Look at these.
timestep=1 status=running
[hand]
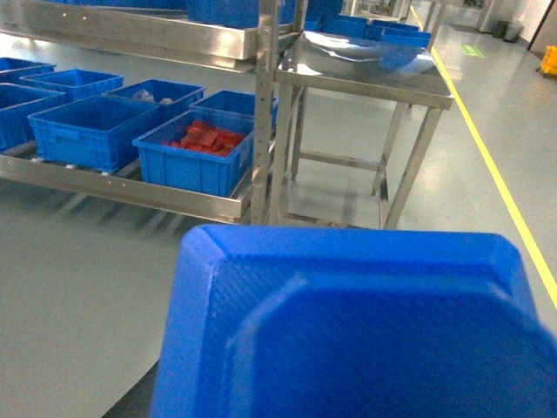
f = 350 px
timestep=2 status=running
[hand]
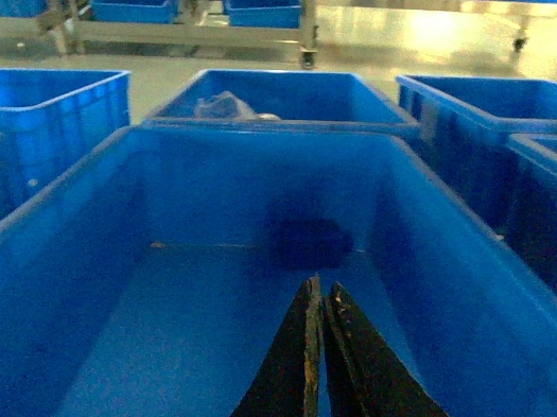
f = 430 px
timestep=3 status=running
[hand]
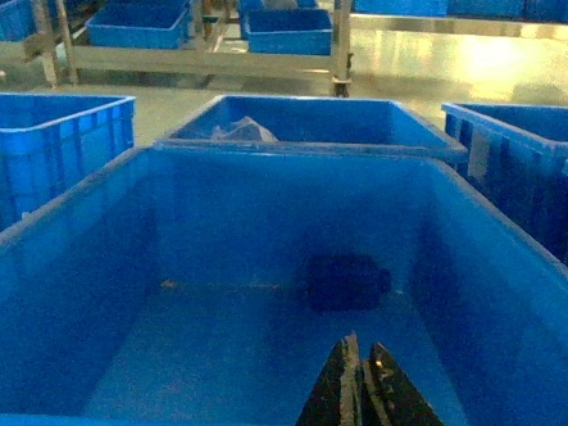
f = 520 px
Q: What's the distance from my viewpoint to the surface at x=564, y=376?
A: 24.6 cm
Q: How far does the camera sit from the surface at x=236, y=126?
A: 83.7 cm
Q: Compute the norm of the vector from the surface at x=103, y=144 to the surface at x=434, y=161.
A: 57.0 cm
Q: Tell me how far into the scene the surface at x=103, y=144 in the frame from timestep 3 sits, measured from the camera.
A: 87.6 cm
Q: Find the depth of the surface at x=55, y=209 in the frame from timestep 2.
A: 32.4 cm
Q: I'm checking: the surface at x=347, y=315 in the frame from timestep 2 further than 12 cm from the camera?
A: no
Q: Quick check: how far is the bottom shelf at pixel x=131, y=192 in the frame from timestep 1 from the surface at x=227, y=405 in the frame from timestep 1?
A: 135.3 cm
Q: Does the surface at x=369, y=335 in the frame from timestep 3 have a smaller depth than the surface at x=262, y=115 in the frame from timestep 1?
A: yes
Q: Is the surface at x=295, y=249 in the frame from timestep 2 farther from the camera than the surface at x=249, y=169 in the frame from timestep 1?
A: no
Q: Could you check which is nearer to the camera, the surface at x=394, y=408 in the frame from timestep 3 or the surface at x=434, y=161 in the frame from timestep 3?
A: the surface at x=394, y=408 in the frame from timestep 3
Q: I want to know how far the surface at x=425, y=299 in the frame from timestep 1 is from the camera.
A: 6.4 cm
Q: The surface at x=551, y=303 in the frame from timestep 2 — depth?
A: 21.5 cm
